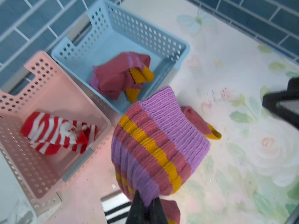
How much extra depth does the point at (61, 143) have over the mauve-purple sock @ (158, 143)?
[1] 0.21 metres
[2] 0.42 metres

1

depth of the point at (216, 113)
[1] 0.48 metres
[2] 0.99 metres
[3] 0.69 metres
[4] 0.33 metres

4

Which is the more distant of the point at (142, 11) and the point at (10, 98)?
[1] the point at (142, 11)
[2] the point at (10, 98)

1

